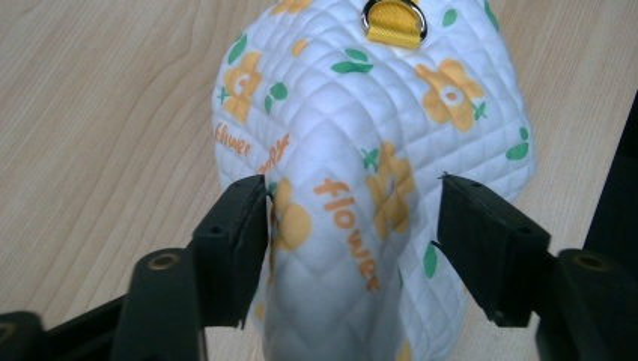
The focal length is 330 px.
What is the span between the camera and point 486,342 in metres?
0.161

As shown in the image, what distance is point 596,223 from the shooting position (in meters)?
0.177

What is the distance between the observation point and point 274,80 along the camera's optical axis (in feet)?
0.354

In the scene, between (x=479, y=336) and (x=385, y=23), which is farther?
(x=479, y=336)

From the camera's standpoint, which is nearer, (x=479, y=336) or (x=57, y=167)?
(x=479, y=336)

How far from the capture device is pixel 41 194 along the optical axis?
0.184 m

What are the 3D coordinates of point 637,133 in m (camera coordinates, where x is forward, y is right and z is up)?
(0.187, 0.185, 0.027)

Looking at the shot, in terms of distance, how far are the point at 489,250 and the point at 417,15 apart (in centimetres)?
7.6

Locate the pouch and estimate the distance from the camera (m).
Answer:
[361,173], 0.082 m

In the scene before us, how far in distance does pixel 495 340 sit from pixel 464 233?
0.113 metres

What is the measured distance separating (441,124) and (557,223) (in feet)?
0.402

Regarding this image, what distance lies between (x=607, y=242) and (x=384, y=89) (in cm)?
17.5

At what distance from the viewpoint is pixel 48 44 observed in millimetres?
199

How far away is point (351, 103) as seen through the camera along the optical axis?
8.7 cm

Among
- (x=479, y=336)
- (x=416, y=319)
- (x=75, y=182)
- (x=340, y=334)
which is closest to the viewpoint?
(x=340, y=334)

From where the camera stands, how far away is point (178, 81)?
0.628 feet

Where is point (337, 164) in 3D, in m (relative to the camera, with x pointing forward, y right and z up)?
(0.081, 0.005, 0.004)

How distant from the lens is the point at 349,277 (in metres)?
0.077
